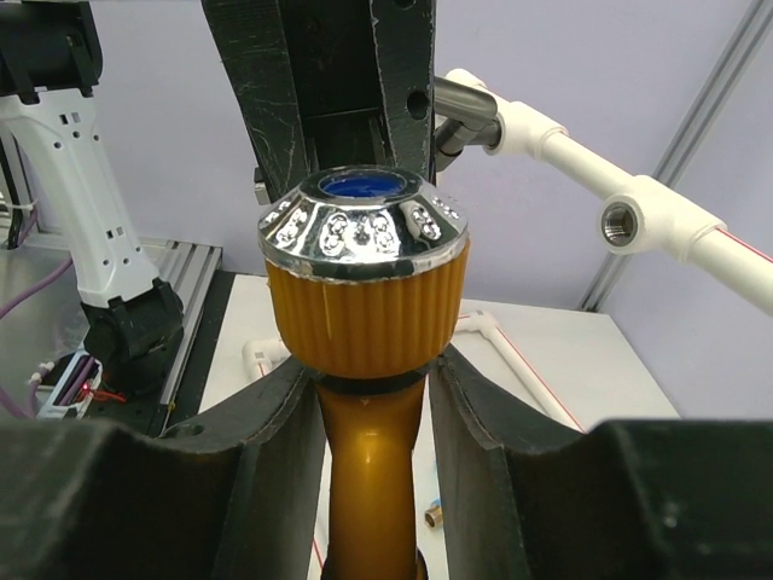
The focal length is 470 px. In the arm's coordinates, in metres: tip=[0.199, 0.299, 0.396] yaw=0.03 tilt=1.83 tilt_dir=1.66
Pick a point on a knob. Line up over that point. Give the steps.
Knob: pixel (362, 301)
Spot straight below the gripper: below the image
Gap right in the image ≈ -0.012 m
Gap up in the image ≈ -0.040 m, ignoring height (the point only appears above the landing spot because of the viewpoint)
Image right, in the arm's axes = (cos(yaw), sin(yaw)) = (cos(0.03), sin(0.03)) = (1.000, 0.030)
Image up, in the arm's axes = (-sin(yaw), cos(yaw)) = (-0.030, 1.000)
Move = gap right × image right + gap up × image up = -0.012 × (1.000, 0.030) + (-0.040) × (-0.030, 1.000) = (-0.011, -0.040) m
New position = tip + move = (0.199, 0.299) + (-0.011, -0.040) = (0.188, 0.259) m
Length of the move = √((-0.011)² + (-0.040)²) = 0.041 m
Lined up before moving (within 0.02 m)? 0.041 ≥ 0.02, so no
